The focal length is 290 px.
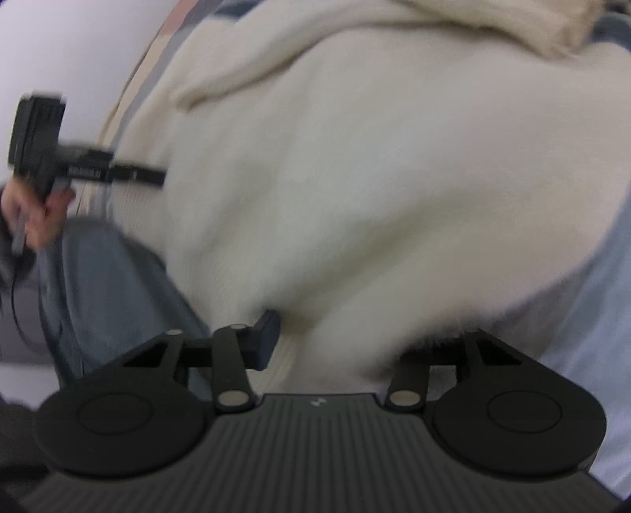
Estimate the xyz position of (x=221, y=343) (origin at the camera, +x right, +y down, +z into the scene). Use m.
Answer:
(-0.031, 0.029, 0.082)

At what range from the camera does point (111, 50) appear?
631 mm

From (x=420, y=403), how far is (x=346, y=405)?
0.02 metres

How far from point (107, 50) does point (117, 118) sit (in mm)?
506

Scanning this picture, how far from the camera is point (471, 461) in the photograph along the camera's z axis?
36 millimetres

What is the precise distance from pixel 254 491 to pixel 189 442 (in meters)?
0.02

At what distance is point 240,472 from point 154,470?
16mm

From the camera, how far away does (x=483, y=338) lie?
7.8 cm

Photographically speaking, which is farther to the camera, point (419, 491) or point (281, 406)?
point (281, 406)

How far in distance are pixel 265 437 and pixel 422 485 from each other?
1.16 inches

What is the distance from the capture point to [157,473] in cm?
3.3

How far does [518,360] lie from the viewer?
0.209 feet

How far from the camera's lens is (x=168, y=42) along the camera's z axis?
42.6 cm

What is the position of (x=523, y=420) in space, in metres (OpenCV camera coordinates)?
(0.041, 0.036, 0.042)

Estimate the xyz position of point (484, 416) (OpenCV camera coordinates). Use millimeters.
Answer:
(33, 35, 46)

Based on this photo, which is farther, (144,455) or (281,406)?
(281,406)

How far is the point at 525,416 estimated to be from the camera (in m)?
0.04

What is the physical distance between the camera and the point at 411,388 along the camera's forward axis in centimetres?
6.1

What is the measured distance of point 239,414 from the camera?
51mm
